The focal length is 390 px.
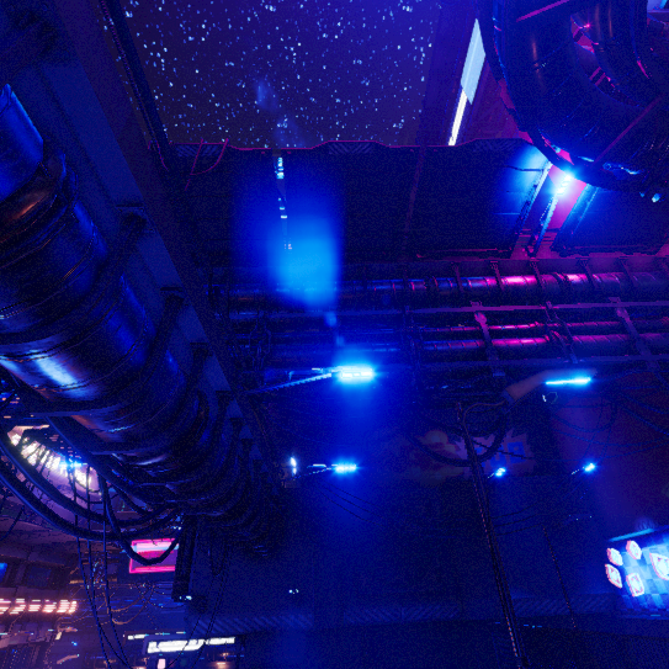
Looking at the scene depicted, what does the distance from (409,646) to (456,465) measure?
13.7m

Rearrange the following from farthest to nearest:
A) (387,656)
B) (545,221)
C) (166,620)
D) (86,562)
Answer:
(166,620), (86,562), (387,656), (545,221)

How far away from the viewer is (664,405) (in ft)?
53.6

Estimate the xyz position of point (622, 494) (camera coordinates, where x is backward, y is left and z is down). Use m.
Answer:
(-18.85, -13.78, 7.63)

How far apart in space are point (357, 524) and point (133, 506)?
14.4 metres

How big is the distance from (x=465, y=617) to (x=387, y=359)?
1555cm

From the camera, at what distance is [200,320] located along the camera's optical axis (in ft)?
22.2

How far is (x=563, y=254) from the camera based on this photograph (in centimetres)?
1485

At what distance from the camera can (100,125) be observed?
13.1ft

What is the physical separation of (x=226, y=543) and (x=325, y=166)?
576 inches

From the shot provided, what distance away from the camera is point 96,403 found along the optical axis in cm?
506

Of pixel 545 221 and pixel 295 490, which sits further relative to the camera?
pixel 295 490

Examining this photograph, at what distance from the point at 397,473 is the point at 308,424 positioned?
6.28 meters

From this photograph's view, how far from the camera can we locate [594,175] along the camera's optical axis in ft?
32.2

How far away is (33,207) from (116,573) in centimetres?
4483

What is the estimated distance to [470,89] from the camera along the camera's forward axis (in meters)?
31.0

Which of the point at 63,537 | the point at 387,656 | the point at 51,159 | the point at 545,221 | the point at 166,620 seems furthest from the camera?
the point at 166,620

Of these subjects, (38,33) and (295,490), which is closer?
(38,33)

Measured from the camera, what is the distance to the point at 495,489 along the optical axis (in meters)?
21.2

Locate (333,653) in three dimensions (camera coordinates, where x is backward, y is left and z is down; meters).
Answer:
(-19.11, 0.06, 15.33)

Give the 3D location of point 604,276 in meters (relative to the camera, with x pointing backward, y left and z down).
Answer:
(-14.94, -10.27, -2.22)

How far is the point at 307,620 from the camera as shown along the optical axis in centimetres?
1828

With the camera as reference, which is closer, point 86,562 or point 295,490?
point 295,490
